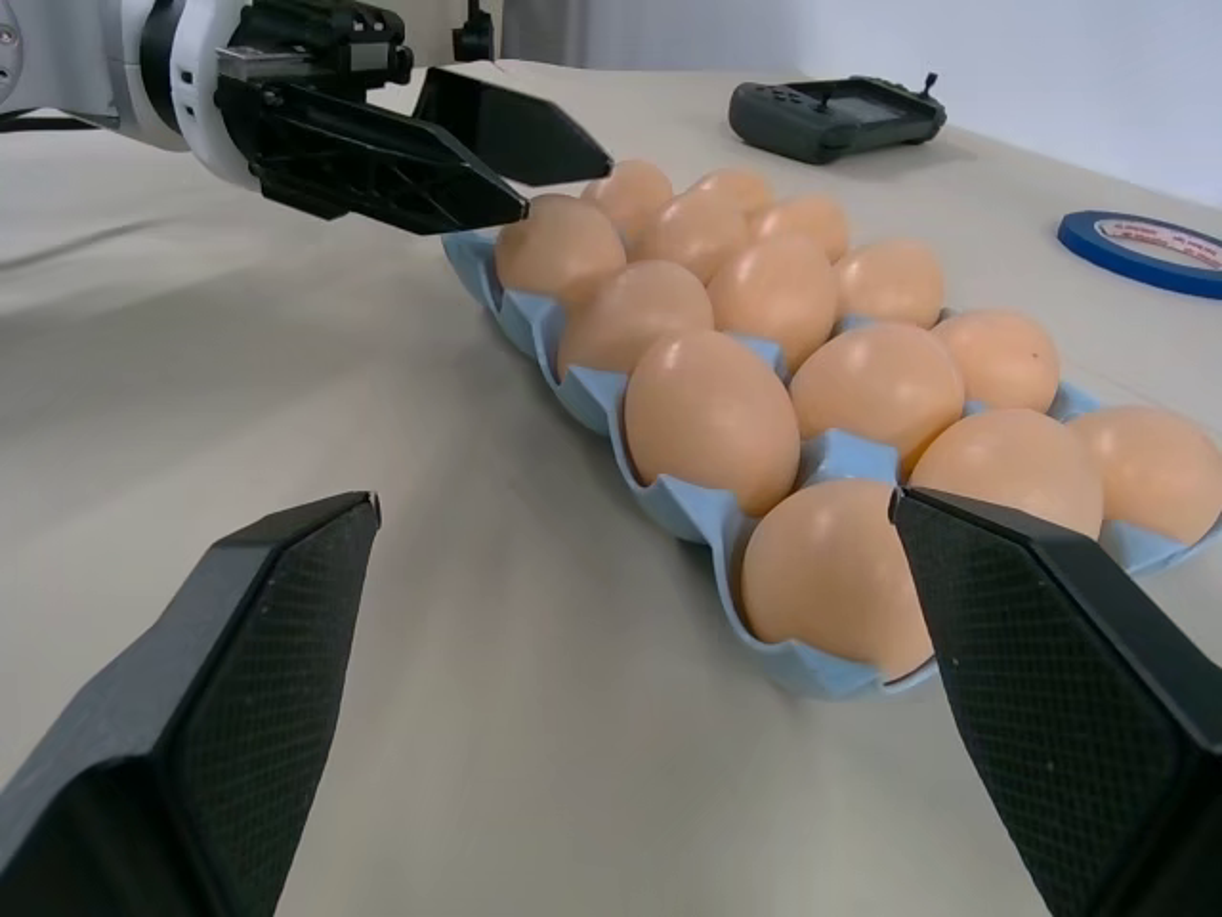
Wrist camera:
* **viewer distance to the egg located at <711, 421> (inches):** 7
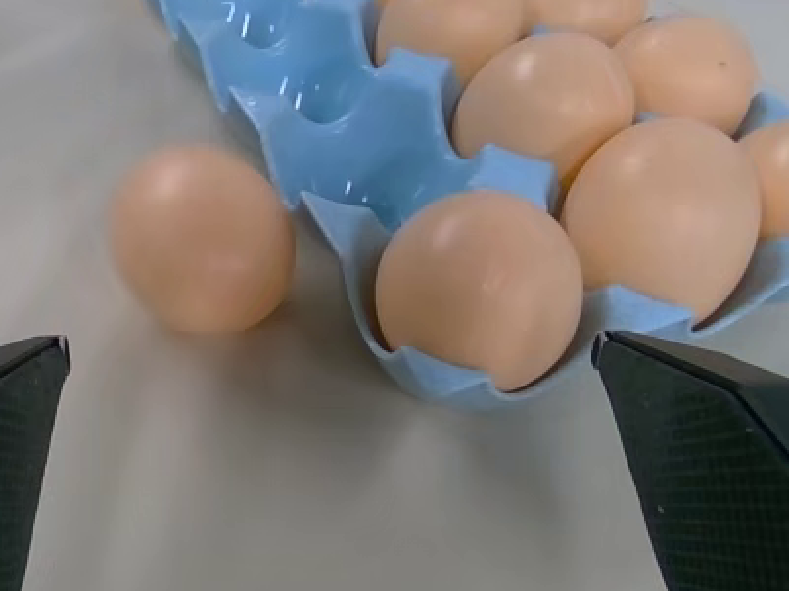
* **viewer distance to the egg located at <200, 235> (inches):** 6
